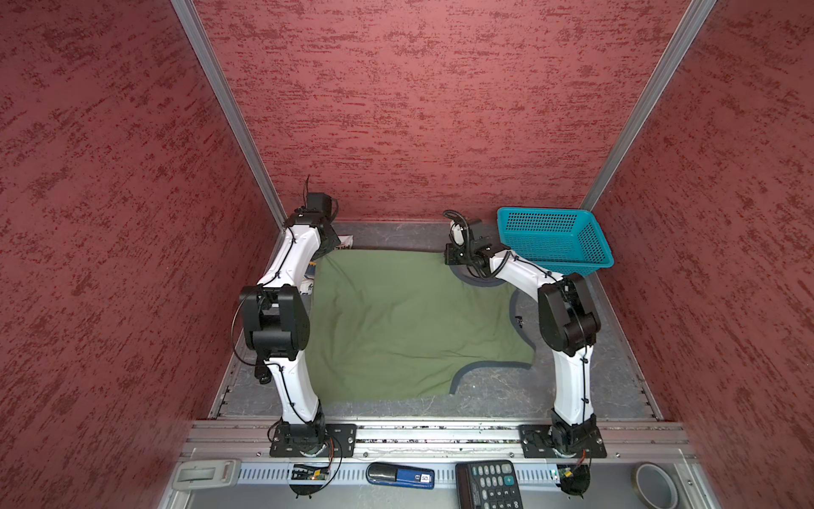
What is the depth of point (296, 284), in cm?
54.4
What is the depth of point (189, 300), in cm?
75.9
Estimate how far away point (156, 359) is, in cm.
66.2
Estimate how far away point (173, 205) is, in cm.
71.1
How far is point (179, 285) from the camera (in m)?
0.730
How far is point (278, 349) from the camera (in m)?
0.540
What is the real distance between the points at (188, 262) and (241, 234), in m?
0.249
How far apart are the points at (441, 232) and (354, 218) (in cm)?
36.3
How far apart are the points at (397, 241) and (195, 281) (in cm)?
64.4
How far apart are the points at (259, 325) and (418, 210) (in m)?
0.806
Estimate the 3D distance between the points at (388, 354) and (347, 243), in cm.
44.6
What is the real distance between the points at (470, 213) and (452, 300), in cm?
41.9
